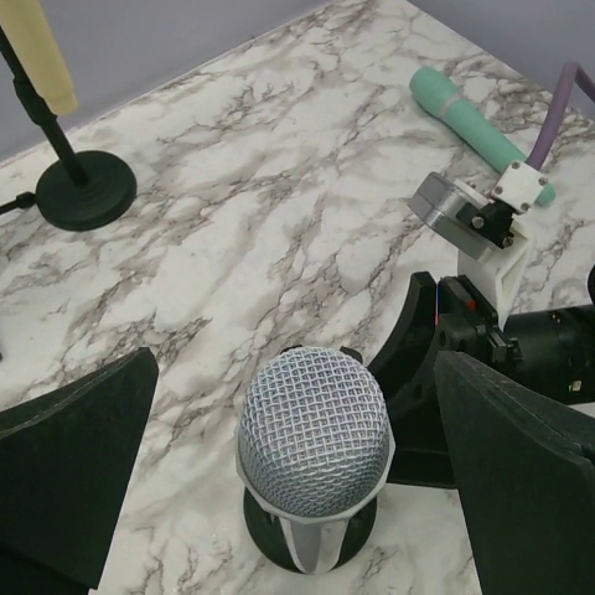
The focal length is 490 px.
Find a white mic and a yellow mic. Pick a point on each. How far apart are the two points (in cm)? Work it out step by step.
White mic: at (314, 434), depth ≈ 17.6 cm
Yellow mic: at (34, 48), depth ≈ 38.2 cm
Offset across the image ≈ 33.6 cm
Depth offset = 38.2 − 17.6 = 20.6 cm
Straight-line distance = √(offset across the image² + depth offset²) = √(33.6² + 20.6²) = 39.4 cm
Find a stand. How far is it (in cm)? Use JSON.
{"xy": [86, 191], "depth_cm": 53.7}
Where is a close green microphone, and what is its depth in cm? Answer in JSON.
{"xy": [435, 93], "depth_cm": 60.2}
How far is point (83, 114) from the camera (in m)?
0.614
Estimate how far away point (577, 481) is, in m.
0.071
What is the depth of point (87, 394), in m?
0.105
